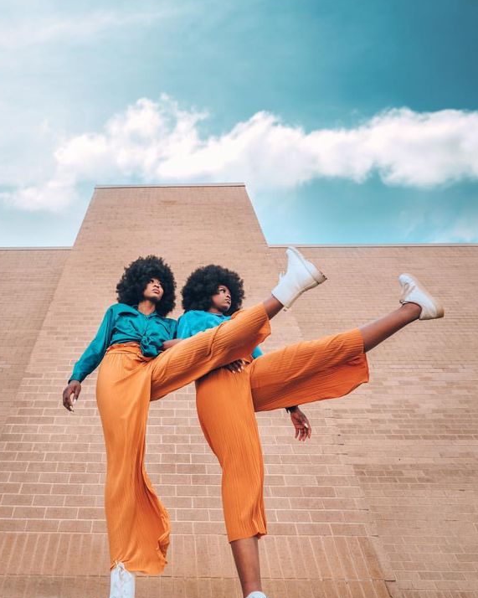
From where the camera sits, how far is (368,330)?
89.3 inches

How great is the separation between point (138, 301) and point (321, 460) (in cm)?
273

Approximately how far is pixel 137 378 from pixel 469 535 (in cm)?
397

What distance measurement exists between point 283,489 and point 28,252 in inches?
214

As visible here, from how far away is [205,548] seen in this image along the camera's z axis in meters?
4.00

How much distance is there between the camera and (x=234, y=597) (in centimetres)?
377

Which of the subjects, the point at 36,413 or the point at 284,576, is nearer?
the point at 284,576

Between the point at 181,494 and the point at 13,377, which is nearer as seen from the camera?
the point at 181,494

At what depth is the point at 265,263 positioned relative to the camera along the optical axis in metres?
6.82

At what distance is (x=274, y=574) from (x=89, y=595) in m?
1.43

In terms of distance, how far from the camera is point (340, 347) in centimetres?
232

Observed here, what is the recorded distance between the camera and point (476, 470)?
5.32 meters

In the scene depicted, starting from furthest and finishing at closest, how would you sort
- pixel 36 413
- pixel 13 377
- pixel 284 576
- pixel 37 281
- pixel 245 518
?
1. pixel 37 281
2. pixel 13 377
3. pixel 36 413
4. pixel 284 576
5. pixel 245 518

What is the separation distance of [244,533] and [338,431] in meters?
2.99

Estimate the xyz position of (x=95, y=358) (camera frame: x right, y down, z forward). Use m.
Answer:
(-0.78, 0.33, 2.67)

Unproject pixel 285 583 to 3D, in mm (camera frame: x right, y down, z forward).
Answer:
(357, 2214, 3844)

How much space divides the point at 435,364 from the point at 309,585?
11.7 feet

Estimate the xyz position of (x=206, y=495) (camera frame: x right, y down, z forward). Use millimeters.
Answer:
(-290, 1734, 4345)

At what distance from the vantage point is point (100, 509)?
4.22m

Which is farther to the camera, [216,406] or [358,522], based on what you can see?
[358,522]

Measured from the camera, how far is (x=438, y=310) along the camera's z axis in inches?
88.3

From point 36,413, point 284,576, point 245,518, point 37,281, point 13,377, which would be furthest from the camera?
point 37,281

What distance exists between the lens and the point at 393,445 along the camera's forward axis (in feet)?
17.8
